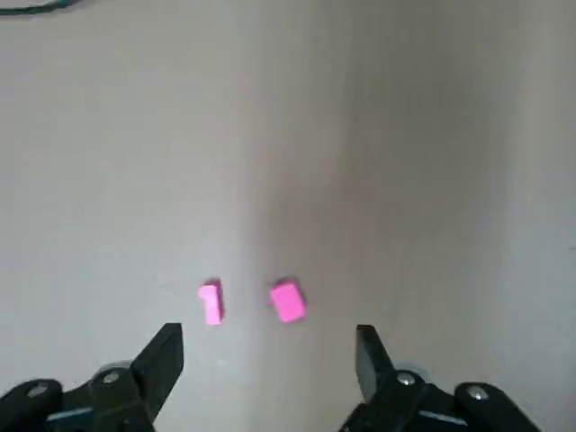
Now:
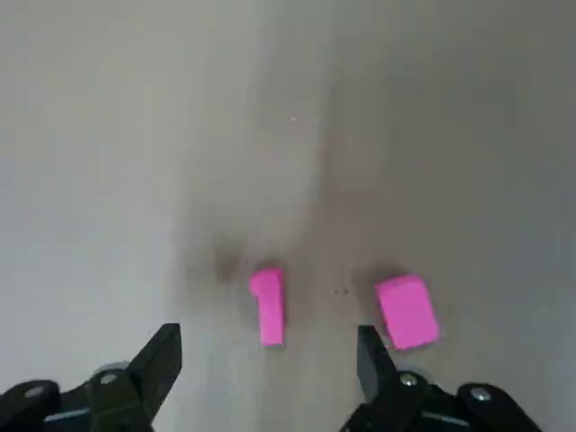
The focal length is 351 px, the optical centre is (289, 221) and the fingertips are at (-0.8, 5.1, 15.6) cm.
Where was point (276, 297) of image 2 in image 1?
[215, 298]
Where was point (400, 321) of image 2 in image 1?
[283, 307]
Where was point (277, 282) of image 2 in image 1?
[215, 289]
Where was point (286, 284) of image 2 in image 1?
[221, 290]
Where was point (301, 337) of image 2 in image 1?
[232, 320]
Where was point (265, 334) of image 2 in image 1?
[209, 320]
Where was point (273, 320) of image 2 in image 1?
[214, 312]
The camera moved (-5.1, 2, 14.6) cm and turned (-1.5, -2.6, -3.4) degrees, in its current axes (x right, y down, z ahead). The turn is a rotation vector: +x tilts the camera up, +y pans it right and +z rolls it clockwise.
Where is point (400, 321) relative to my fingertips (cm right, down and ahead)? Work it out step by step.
Match in image 1: (283, 307)
Lens distortion: small
Without the rotation = (283, 307) rotated by (1.5, 2.6, 3.4) degrees = (294, 297)
Shift in x = 294 - 400 = -106 px
Pixels from centre = 294 - 289 = 5 px
Depth = (focal length · move right - pixels from centre · move ahead) / shift = (351 · (-5.1) - 5 · 14.6) / (-106) = (-1790.1 - 73) / (-106) = -1863.1 / (-106) = 17.6 cm
Right of the camera = (x - centre x) · depth / focal length = (400 - 289) · 17.6 / 351 = 5.6 cm
Down from the camera = (y - centre y) · depth / focal length = (321 - 221) · 17.6 / 351 = 5.0 cm
Offset = (right, down, depth) - fingertips = (5.6, 5.0, 17.6) - (-0.8, 5.1, 15.6) = (6.4, -0.1, 2.0) cm
Between the fingers? no
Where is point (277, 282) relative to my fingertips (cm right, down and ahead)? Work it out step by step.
Match in image 1: (215, 289)
Lens distortion: small
Without the rotation = (215, 289) rotated by (1.5, 2.6, 3.4) degrees = (228, 275)
Shift in x = 228 - 277 = -49 px
Pixels from centre = 228 - 289 = -61 px
Depth = (focal length · move right - pixels from centre · move ahead) / shift = (351 · (-5.1) - (-61) · 14.6) / (-49) = (-1790.1 - (-890.6)) / (-49) = -899.5 / (-49) = 18.4 cm
Right of the camera = (x - centre x) · depth / focal length = (277 - 289) · 18.4 / 351 = -0.6 cm
Down from the camera = (y - centre y) · depth / focal length = (282 - 221) · 18.4 / 351 = 3.2 cm
Offset = (right, down, depth) - fingertips = (-0.6, 3.2, 18.4) - (-0.8, 5.1, 15.6) = (0.2, -1.9, 2.8) cm
Between the fingers? no
